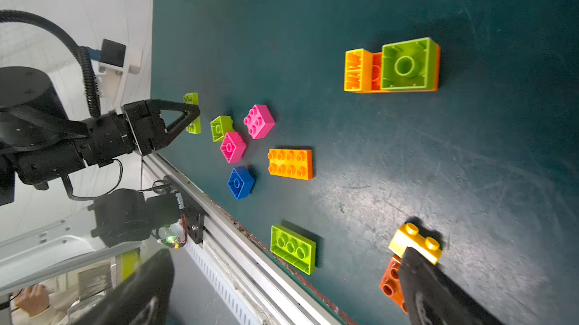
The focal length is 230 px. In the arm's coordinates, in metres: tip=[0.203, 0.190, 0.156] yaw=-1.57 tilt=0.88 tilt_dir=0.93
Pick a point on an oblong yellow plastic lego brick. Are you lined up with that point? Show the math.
Oblong yellow plastic lego brick: pixel (408, 237)
Going straight down, the gripper lands at: (404, 196)
Error right in the image ~ 0.007 m
Error up in the image ~ -0.028 m
Image right, in the arm's axes = (cos(yaw), sin(yaw)) = (cos(-1.57), sin(-1.57)) = (0.001, -1.000)
Image up, in the arm's axes = (-sin(yaw), cos(yaw)) = (1.000, 0.001)
Move = error right * image right + error up * image up = 0.007 * (0.001, -1.000) + (-0.028) * (1.000, 0.001) = (-0.028, -0.007) m
Target = tip + move = (0.203, 0.190) + (-0.028, -0.007) = (0.175, 0.183) m
Length of the move = sqrt((-0.028)**2 + (-0.007)**2) = 0.029 m
Lined up (within 0.02 m)? 0.029 >= 0.02, so no
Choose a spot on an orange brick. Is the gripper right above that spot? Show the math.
Orange brick: pixel (291, 163)
Going straight down, the gripper lands at: (404, 196)
Error right in the image ~ -0.122 m
Error up in the image ~ 0.017 m
Image right, in the arm's axes = (cos(yaw), sin(yaw)) = (cos(-1.57), sin(-1.57)) = (0.001, -1.000)
Image up, in the arm's axes = (-sin(yaw), cos(yaw)) = (1.000, 0.001)
Move = error right * image right + error up * image up = -0.122 * (0.001, -1.000) + 0.017 * (1.000, 0.001) = (0.017, 0.122) m
Target = tip + move = (0.203, 0.190) + (0.017, 0.122) = (0.220, 0.312) m
Length of the move = sqrt(0.017**2 + 0.122**2) = 0.123 m
Lined up (within 0.02 m)? 0.123 >= 0.02, so no
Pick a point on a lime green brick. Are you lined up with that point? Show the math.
Lime green brick: pixel (222, 123)
Going straight down, the gripper lands at: (404, 196)
Error right in the image ~ -0.259 m
Error up in the image ~ 0.065 m
Image right, in the arm's axes = (cos(yaw), sin(yaw)) = (cos(-1.57), sin(-1.57)) = (0.001, -1.000)
Image up, in the arm's axes = (-sin(yaw), cos(yaw)) = (1.000, 0.001)
Move = error right * image right + error up * image up = -0.259 * (0.001, -1.000) + 0.065 * (1.000, 0.001) = (0.065, 0.259) m
Target = tip + move = (0.203, 0.190) + (0.065, 0.259) = (0.268, 0.449) m
Length of the move = sqrt(0.065**2 + 0.259**2) = 0.267 m
Lined up (within 0.02 m)? 0.267 >= 0.02, so no
